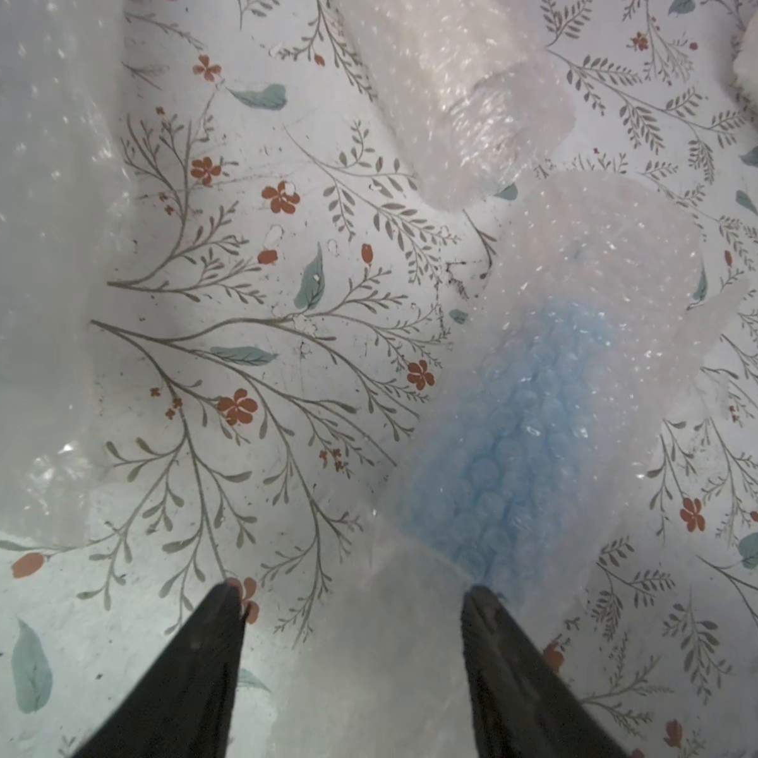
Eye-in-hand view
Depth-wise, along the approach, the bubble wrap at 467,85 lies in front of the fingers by 140 mm.
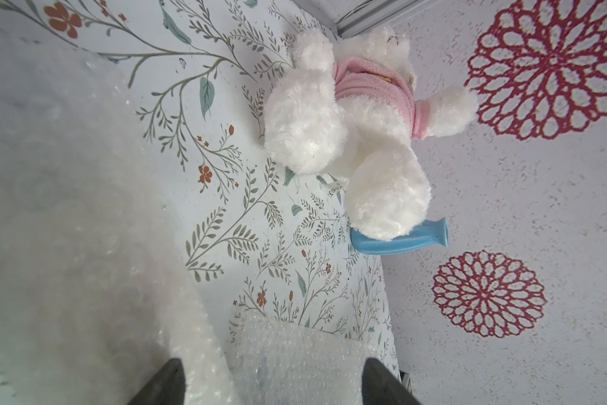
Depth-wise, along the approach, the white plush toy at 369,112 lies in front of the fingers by 245 mm.
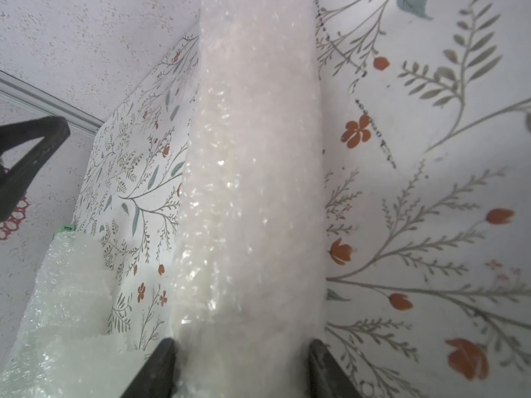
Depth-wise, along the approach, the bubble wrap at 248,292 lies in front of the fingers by 8 mm.
